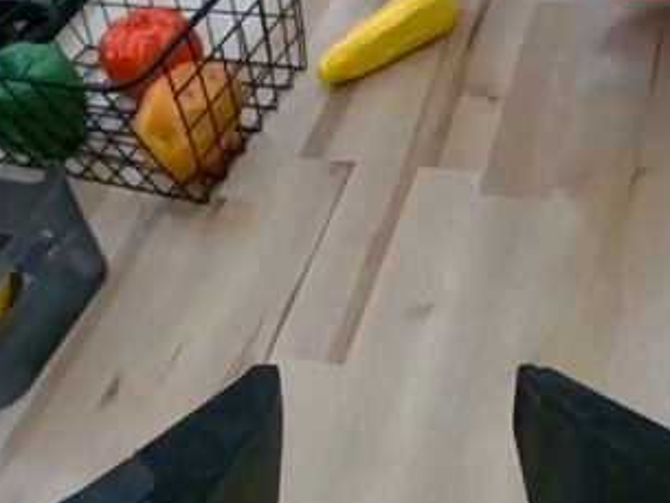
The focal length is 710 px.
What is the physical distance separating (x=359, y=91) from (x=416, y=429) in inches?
11.13

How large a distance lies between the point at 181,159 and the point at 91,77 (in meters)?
0.218

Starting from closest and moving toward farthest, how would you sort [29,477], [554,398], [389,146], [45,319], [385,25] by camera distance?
1. [554,398]
2. [29,477]
3. [45,319]
4. [389,146]
5. [385,25]

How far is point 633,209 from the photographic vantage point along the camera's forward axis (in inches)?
16.18

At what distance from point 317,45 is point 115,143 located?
0.183 metres

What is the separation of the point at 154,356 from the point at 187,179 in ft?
0.465

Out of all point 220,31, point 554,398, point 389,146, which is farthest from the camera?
point 220,31

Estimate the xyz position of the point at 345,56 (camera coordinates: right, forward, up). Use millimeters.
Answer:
(8, 533, 145)

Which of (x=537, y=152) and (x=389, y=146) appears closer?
(x=537, y=152)

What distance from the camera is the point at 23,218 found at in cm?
49.0

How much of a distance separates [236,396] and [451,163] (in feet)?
1.287

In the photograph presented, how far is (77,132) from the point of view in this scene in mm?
550

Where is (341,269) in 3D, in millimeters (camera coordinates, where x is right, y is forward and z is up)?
(4, 428, -11)

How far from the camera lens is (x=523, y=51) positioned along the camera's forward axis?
0.528 meters

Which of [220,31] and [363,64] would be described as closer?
[363,64]

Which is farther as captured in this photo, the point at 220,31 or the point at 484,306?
the point at 220,31

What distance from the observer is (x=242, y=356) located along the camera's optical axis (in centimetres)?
40.2

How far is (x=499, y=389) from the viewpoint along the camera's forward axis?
0.355 m

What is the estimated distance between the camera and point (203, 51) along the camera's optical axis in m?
0.565

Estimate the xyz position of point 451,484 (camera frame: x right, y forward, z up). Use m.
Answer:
(0.054, 0.328, -0.108)

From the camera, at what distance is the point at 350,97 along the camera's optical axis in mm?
536

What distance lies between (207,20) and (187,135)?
22.5cm

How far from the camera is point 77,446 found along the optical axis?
384 mm
